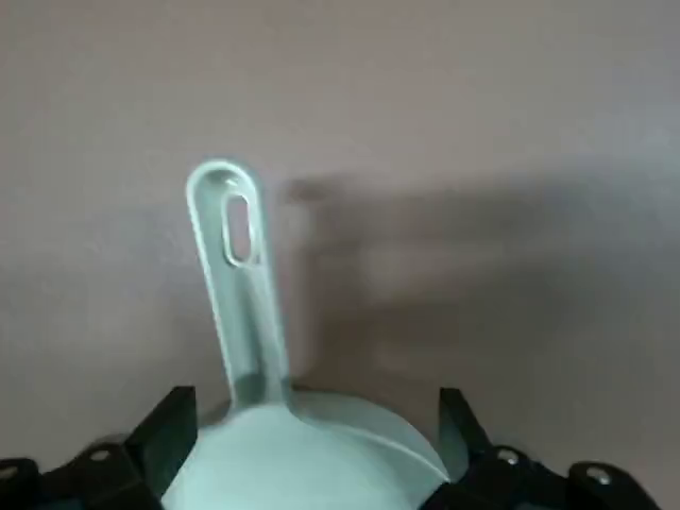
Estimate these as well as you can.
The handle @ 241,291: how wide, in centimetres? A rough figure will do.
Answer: 3
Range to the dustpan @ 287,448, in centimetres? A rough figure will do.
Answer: 21
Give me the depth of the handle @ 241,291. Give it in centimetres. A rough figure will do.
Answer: 20
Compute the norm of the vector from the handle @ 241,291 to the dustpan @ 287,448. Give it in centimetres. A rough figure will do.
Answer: 8
